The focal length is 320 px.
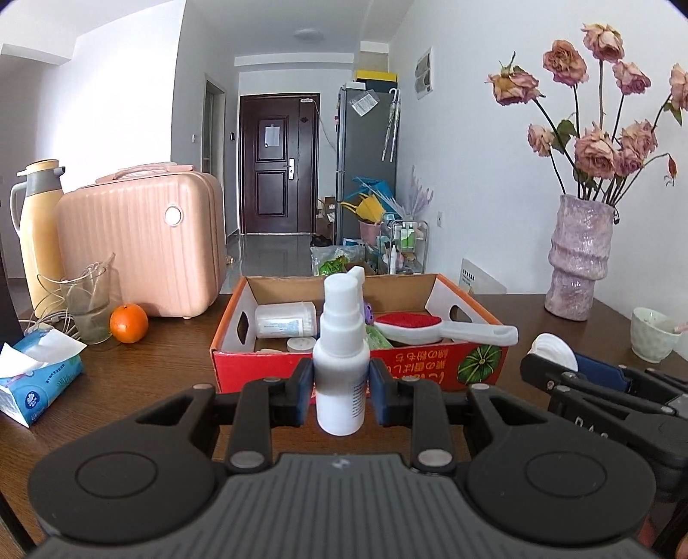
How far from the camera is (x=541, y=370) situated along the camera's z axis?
0.532 ft

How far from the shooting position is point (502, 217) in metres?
1.17

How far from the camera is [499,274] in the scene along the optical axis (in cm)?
120.5

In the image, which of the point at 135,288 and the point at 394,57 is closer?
the point at 135,288

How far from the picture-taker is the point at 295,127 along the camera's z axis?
416.7 cm

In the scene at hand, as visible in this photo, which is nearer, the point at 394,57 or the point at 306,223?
the point at 394,57

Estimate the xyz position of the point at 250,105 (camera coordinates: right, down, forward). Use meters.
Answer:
(-1.326, -2.614, 3.975)

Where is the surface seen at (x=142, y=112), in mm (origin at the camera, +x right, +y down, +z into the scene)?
(-1693, -1475, 2038)

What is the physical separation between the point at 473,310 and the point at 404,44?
2.94 metres

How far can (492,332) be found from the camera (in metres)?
0.29

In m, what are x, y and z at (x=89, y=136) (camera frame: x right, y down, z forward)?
(-2.319, -1.381, 2.017)

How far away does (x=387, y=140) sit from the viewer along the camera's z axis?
2767mm

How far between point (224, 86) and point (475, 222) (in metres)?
3.60

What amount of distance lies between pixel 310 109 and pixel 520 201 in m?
3.93

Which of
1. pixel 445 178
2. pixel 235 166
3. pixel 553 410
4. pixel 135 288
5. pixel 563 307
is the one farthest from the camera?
pixel 235 166

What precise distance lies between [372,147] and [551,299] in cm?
260.2

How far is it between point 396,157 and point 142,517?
3.11 metres

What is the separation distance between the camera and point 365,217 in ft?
8.55

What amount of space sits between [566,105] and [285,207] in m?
4.23

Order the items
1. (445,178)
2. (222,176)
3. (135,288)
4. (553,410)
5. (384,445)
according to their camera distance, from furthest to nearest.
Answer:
1. (222,176)
2. (445,178)
3. (135,288)
4. (384,445)
5. (553,410)

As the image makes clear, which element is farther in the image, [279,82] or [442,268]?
[279,82]

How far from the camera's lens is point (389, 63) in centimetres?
286.7

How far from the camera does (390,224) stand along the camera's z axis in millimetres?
2148
